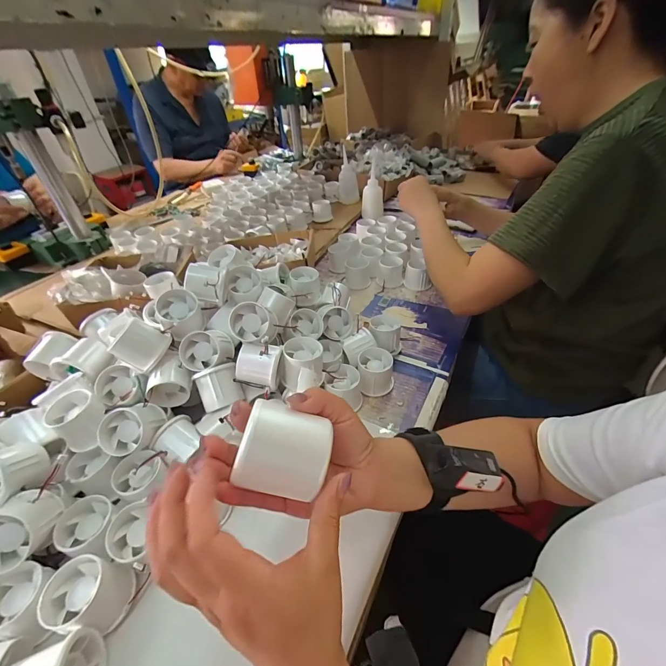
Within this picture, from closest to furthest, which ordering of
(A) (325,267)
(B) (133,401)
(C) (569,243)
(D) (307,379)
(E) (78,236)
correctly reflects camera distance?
(D) (307,379) < (B) (133,401) < (C) (569,243) < (A) (325,267) < (E) (78,236)

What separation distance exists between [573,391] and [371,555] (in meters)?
0.494

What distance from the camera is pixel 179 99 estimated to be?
1582 millimetres

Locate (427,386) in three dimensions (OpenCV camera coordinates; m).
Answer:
(0.142, 0.080, 0.502)

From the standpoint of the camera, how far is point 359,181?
1.101 m

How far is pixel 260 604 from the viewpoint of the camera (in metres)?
0.185

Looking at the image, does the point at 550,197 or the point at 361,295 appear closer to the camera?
the point at 550,197

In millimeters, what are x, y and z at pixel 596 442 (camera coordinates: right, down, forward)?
(222, 92, 282)

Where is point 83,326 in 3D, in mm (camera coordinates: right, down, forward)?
(-387, -10, 521)

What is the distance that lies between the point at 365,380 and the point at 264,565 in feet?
0.999

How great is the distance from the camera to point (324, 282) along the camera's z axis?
756 mm

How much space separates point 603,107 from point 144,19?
2.282 ft

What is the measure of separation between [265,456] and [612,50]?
712 mm

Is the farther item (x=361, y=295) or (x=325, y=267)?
(x=325, y=267)

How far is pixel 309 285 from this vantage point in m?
0.572

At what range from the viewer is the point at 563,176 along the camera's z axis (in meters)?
0.456

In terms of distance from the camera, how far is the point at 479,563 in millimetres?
403

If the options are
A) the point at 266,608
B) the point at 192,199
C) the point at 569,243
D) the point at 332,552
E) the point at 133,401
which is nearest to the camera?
the point at 266,608

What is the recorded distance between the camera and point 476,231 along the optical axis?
0.889 meters

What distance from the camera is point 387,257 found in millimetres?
735

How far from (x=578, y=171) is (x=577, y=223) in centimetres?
6.8

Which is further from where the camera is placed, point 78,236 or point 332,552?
point 78,236

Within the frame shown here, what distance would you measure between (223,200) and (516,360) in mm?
957
